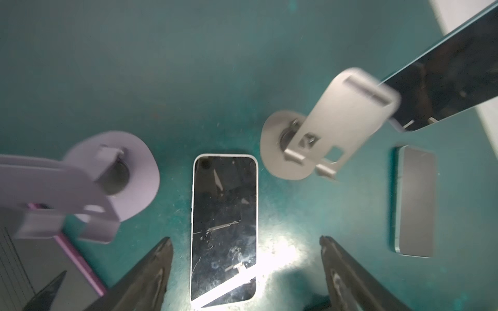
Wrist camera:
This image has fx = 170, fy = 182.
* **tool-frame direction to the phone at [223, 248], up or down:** Down
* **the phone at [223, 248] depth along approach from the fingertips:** 0.064 metres
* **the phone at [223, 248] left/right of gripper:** Left
